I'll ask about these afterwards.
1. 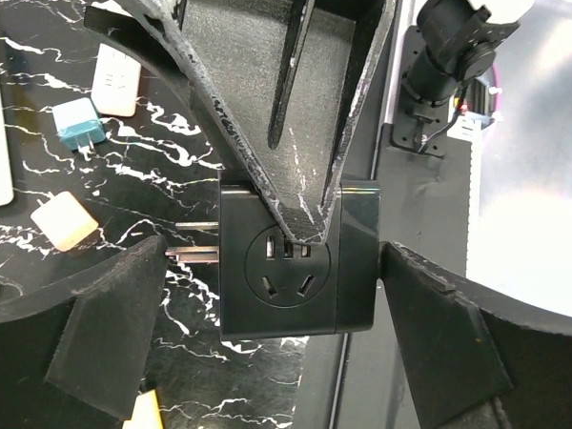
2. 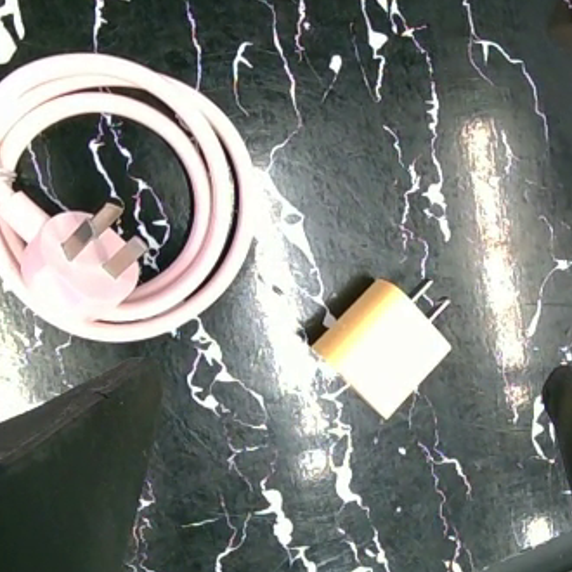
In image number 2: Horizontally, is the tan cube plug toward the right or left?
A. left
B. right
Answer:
B
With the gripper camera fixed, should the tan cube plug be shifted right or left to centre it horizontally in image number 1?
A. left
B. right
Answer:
B
